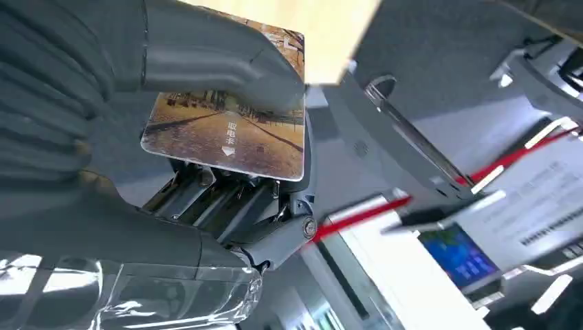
The point at [269, 16] sits 0.43 m from the camera.
Depth-wise, the point at [568, 270] exceeds the point at [444, 35] by 3.20 m.
From the viewpoint of this photo, the point at [395, 49] is 1.78 m away.
Between the point at [338, 200] and the point at [419, 165], the object deeper in the scene is the point at [338, 200].
The point at [452, 82] has a depth from the camera of 2.49 m.
The point at [568, 270] and the point at [419, 165] sit about 5.97 m from each other.
The distance separating the point at [395, 49] and the point at [452, 82] is roughly 1.01 m.
